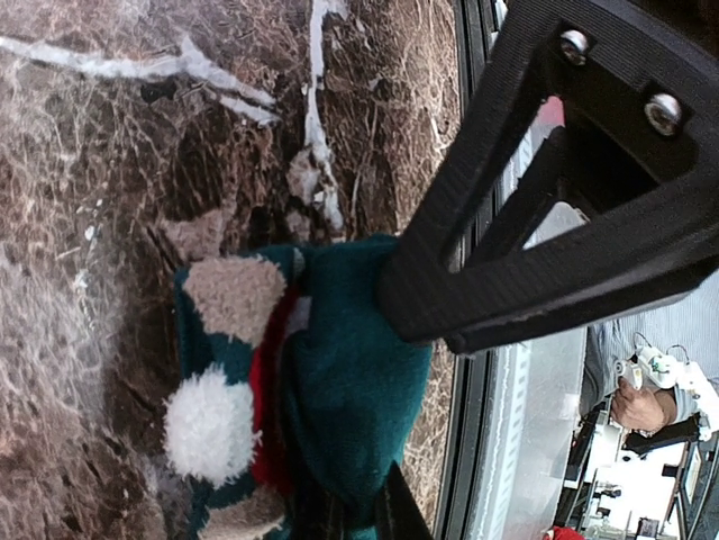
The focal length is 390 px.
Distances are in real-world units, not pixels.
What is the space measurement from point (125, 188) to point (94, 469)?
0.06 meters

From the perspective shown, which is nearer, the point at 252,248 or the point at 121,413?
the point at 121,413

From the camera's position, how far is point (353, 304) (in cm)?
7.6

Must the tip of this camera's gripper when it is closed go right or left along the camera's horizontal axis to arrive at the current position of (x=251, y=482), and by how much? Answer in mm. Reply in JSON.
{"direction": "left", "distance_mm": 21}

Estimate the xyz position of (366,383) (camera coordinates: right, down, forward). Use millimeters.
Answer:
(3, 22, 73)

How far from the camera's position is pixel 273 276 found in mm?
73

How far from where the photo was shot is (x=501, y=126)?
2.40 inches

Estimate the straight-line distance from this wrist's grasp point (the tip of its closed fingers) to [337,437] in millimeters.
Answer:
28

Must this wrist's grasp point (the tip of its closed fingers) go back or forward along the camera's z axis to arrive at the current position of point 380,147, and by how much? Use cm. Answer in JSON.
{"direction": "forward", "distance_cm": 3.6}

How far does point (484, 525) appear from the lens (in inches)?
8.35

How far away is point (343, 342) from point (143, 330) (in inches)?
1.57

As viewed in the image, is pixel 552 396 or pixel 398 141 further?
pixel 552 396

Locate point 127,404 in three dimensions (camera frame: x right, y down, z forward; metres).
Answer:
(-0.044, 0.026, 0.064)

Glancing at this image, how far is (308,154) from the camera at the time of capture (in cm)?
10.2

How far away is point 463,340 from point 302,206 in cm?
5.4

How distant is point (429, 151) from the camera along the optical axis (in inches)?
6.00

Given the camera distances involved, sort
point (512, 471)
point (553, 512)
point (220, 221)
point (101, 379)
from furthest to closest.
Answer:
point (553, 512) → point (512, 471) → point (220, 221) → point (101, 379)

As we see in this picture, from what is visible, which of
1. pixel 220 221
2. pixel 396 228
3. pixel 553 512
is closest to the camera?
pixel 220 221

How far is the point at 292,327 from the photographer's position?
0.08 meters

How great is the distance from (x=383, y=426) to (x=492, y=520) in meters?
0.23

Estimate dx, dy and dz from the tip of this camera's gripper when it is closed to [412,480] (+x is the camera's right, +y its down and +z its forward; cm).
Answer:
(2.4, 3.6, 5.4)

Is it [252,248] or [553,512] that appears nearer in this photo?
[252,248]

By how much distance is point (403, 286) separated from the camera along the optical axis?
73 millimetres

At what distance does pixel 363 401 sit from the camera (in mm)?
73

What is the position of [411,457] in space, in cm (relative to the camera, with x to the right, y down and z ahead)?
(2.5, 7.5, 14.3)

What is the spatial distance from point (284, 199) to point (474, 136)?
0.166 ft
